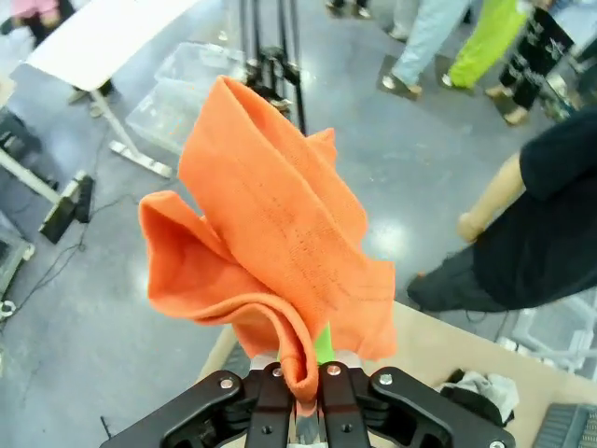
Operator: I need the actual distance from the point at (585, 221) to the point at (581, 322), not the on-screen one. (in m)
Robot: 1.724 m
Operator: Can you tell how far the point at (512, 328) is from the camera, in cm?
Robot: 153.6 cm
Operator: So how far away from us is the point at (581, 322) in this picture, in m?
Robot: 1.471 m
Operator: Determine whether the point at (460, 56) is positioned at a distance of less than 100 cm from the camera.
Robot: nope
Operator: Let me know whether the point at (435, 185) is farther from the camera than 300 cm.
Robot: nope
